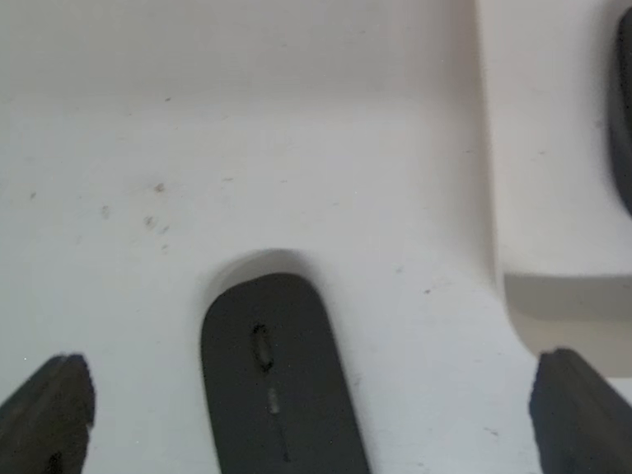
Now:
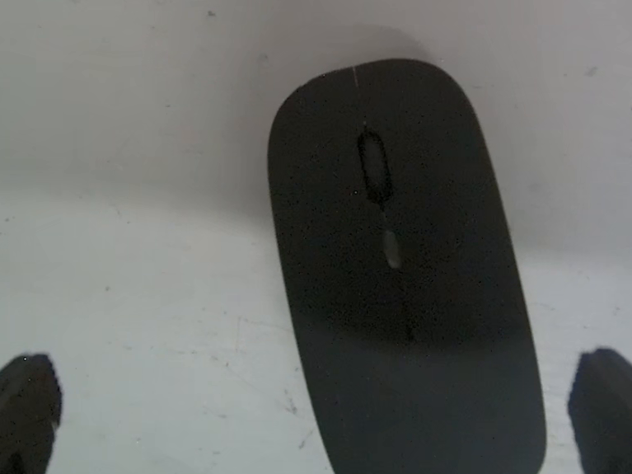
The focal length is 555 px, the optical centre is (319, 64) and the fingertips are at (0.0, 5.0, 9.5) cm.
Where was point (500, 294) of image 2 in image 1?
[344, 426]
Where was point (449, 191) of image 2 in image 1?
[308, 359]
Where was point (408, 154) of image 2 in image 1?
[283, 336]
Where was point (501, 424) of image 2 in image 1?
out of view
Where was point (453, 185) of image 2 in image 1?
[310, 354]
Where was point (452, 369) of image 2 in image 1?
out of view
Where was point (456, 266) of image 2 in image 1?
[314, 409]
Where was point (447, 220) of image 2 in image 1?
[307, 378]
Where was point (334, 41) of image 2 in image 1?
[241, 263]
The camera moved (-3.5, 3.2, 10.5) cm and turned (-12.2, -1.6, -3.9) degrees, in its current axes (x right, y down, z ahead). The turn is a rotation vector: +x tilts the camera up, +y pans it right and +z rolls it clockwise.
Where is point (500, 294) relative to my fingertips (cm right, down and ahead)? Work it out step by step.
In image 1: (344, 426)
Lens distortion: small
Without the rotation = (344, 426) rotated by (12.2, 1.6, 3.9) degrees = (338, 278)
Shift in x = 338 − 500 = -162 px
Pixels from centre = 338 − 319 = 19 px
Depth = (focal length × move right − pixels from centre × move ahead) / shift = (555 × (-3.5) − 19 × 10.5) / (-162) = (-1942.5 − 199.5) / (-162) = -2142 / (-162) = 13.2 cm
Right of the camera ≈ 4.3 cm
Down from the camera ≈ 5.1 cm
From the fingertips = (right, down, depth) − fingertips = (4.3, 5.1, 13.2) − (0.0, 5.0, 9.5) = (4.3, 0.1, 3.7) cm
Between the fingers? no
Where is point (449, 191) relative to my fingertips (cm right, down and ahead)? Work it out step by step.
In image 1: (308, 359)
Lens distortion: small
Without the rotation = (308, 359) rotated by (12.2, 1.6, 3.9) degrees = (309, 220)
Shift in x = 309 − 449 = -140 px
Pixels from centre = 309 − 319 = -10 px
Depth = (focal length × move right − pixels from centre × move ahead) / shift = (555 × (-3.5) − (-10) × 10.5) / (-140) = (-1942.5 − (-105)) / (-140) = -1837.5 / (-140) = 13.1 cm
Right of the camera ≈ 3.1 cm
Down from the camera ≈ 2.8 cm
From the fingertips = (right, down, depth) − fingertips = (3.1, 2.8, 13.1) − (0.0, 5.0, 9.5) = (3.1, -2.2, 3.6) cm
Between the fingers? no
